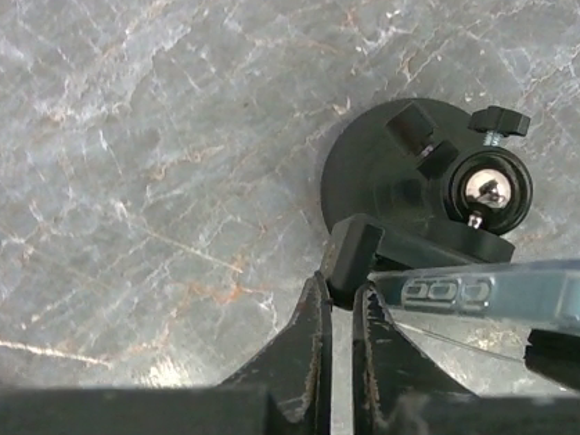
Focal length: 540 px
Depth of the point at (334, 387) from the viewer? Use millimetres. -> ~85 mm
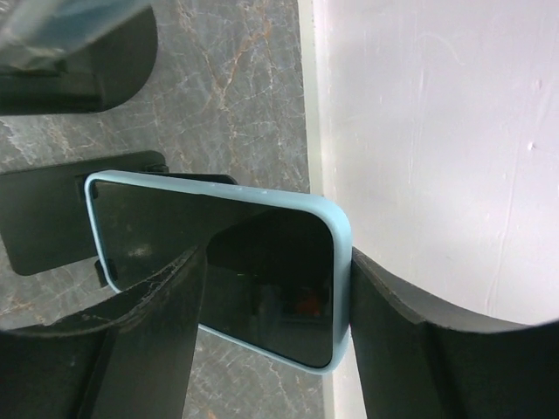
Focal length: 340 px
Depth of the point at (287, 63) from the viewer? Use millimetres. -> ~334 mm
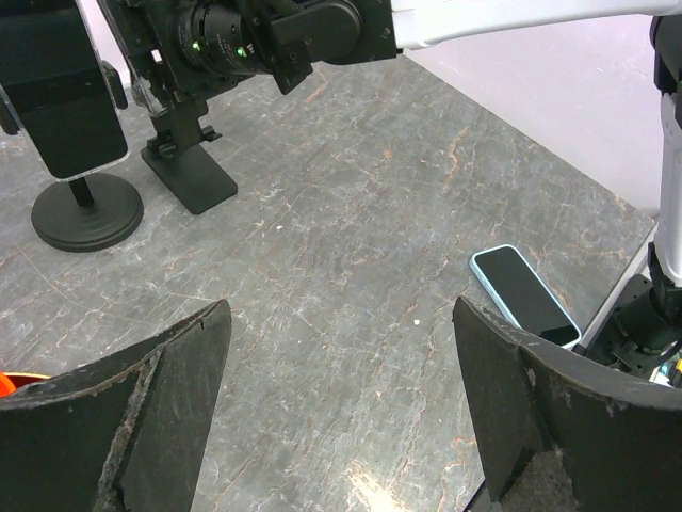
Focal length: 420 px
Depth of the point at (663, 457) from the viewer? Use millimetres. -> ~54 mm
